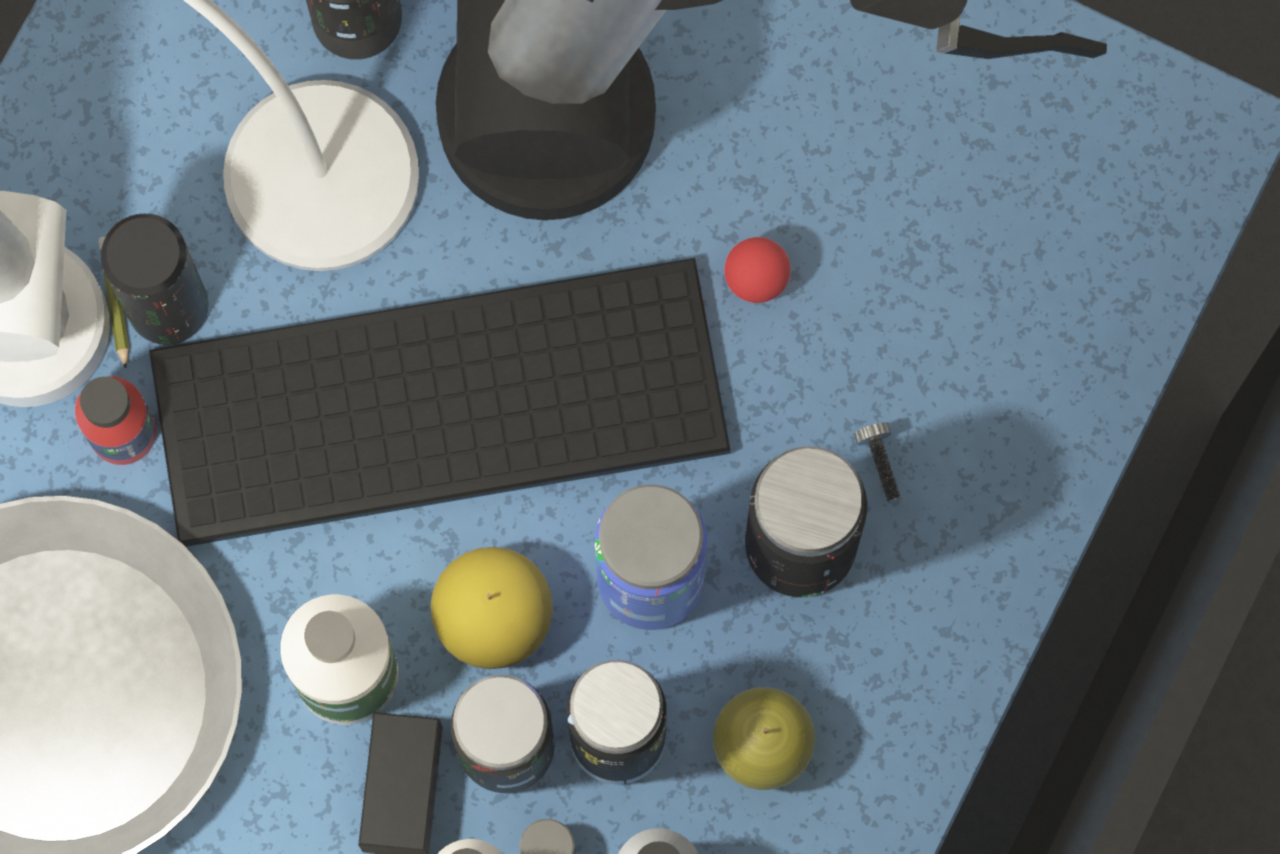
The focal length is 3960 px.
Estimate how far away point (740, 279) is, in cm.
253.7
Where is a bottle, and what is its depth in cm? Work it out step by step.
Pixel: (115, 420)
Opposite edges: (85, 436), (145, 403)
Span in the image = √((145 - 85)² + (436 - 403)²) = 68 px
Actual span ≈ 4.2 cm
Distance = focal length · actual span / span in the image = 3960 · 4.2 / 68 = 244.6 cm
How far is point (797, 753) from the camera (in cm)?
245.6
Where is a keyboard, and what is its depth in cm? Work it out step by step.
Pixel: (438, 402)
Opposite edges: (164, 448), (712, 355)
Span in the image = √((712 - 164)² + (448 - 355)²) = 556 px
Actual span ≈ 35.7 cm
Distance = focal length · actual span / span in the image = 3960 · 35.7 / 556 = 254.3 cm
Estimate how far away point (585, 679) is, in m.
2.373
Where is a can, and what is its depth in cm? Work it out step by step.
Pixel: (155, 278)
Opposite edges: (118, 297), (192, 260)
Span in the image = √((192 - 118)² + (297 - 260)²) = 83 px
Actual span ≈ 5.1 cm
Distance = focal length · actual span / span in the image = 3960 · 5.1 / 83 = 243.3 cm
